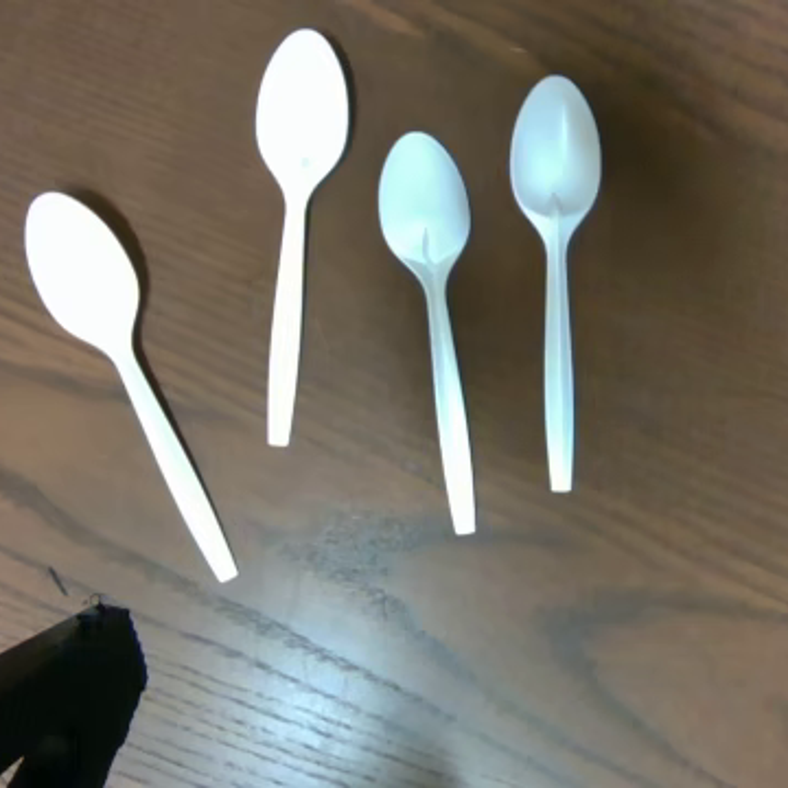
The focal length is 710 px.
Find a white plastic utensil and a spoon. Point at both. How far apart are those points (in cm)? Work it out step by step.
White plastic utensil: at (305, 99), depth ≈ 29.1 cm
Spoon: at (79, 263), depth ≈ 28.3 cm
Gap across the image ≈ 11.2 cm
Depth gap = 29.1 − 28.3 = 0.8 cm
Total distance = √(gap across the image² + depth gap²) = √(11.2² + 0.8²) = 11.2 cm
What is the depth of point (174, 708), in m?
0.28
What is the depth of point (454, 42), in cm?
30.3
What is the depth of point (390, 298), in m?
0.29
